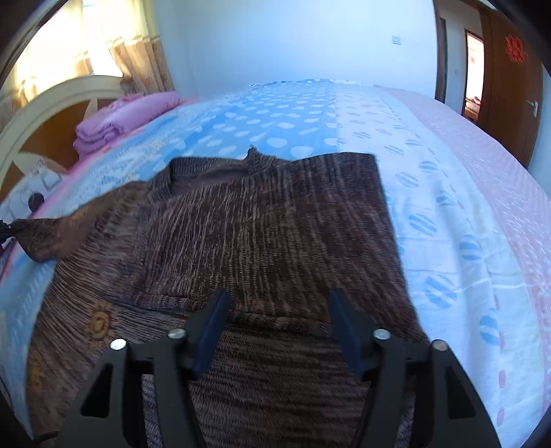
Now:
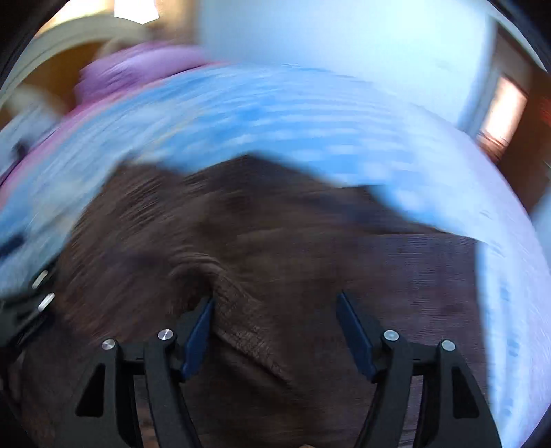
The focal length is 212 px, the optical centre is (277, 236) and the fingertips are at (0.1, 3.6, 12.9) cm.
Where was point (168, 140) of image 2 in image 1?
[141, 167]
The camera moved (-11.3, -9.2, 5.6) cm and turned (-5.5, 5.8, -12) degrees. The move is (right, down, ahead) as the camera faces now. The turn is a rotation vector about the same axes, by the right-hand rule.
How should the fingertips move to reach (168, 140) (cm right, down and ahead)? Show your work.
Same point in image 1: (141, 167)
Lens distortion: too large to triangulate
Depth ≈ 23.6 cm
Right of the camera ≈ -14.8 cm
Down from the camera ≈ -13.0 cm
Offset = (right, down, depth) - fingertips = (-14.8, -13.0, 23.6) - (0.1, 3.6, 12.9) = (-14.9, -16.6, 10.7) cm
If I closed now, would that point be between the fingertips? no
